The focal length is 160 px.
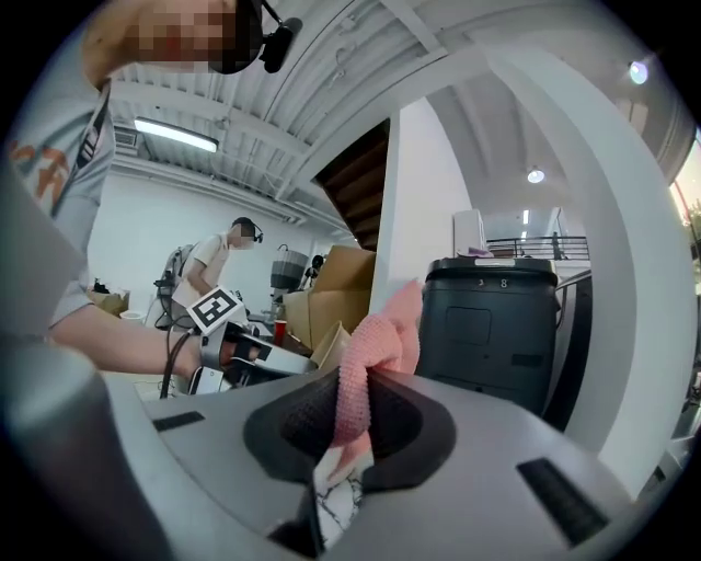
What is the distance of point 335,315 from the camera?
0.85 meters

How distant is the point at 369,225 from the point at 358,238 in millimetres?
337

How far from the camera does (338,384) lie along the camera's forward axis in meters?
0.10

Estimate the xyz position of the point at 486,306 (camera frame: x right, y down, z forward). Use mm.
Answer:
(452, 71, 466)

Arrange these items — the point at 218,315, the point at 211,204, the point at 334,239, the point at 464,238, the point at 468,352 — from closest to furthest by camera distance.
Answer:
the point at 218,315 < the point at 468,352 < the point at 464,238 < the point at 211,204 < the point at 334,239

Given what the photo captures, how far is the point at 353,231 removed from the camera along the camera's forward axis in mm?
2499

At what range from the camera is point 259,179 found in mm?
2317

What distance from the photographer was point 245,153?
172.7 centimetres

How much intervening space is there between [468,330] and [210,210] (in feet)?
12.60

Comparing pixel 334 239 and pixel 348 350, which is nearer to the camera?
pixel 348 350

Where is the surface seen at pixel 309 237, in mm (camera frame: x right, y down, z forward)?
(-961, -1066, 3526)

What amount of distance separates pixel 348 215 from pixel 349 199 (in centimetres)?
22.4

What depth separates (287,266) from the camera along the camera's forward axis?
167.6 centimetres

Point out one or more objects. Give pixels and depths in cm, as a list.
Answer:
- cloth (377, 356): 9.8 cm

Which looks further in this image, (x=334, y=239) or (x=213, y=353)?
(x=334, y=239)

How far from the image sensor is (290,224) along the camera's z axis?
3.26 metres

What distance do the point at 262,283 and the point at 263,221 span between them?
3.998ft

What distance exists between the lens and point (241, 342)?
18.8 centimetres
